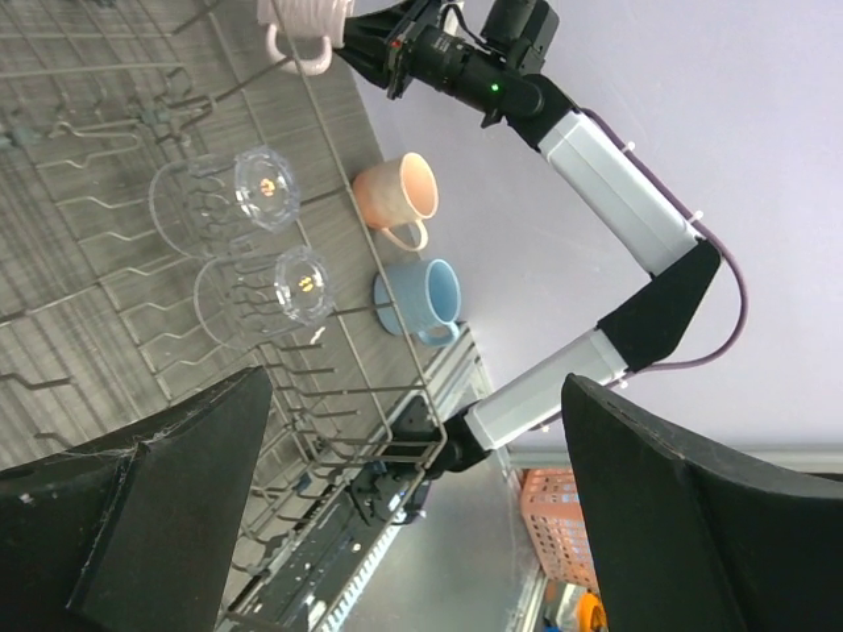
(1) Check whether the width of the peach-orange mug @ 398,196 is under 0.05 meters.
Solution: no
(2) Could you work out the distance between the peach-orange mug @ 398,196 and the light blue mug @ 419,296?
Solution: approximately 0.132 meters
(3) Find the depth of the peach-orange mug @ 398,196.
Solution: approximately 0.663 meters
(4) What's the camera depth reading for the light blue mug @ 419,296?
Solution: approximately 0.680 meters
